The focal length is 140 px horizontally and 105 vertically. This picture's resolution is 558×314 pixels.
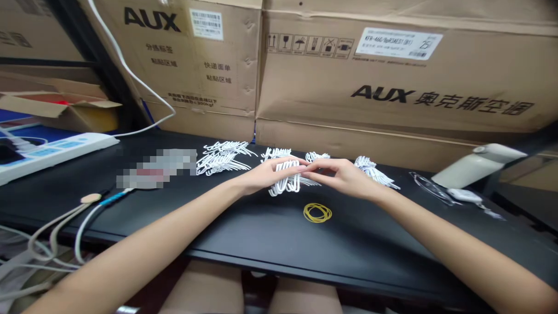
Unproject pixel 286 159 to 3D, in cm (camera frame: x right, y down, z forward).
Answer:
(1.4, 0.6, 27.2)

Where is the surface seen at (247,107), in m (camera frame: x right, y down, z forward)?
(-0.092, -0.190, 0.427)

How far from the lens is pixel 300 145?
0.492m

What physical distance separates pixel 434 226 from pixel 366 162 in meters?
0.257

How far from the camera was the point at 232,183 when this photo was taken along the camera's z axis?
0.229 meters

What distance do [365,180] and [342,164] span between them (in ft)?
0.142

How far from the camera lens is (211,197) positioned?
21.6 cm

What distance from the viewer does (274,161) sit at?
0.267 meters

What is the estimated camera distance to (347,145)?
0.481m

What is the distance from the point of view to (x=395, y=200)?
19.4 cm

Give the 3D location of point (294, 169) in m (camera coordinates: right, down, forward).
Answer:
(0.025, 0.027, 0.240)

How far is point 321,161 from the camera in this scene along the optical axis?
24.0 centimetres

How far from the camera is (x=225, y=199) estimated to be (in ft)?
0.738

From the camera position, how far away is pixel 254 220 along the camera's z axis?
0.269 m

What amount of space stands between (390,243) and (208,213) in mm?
346

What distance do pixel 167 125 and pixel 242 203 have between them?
1.581 ft
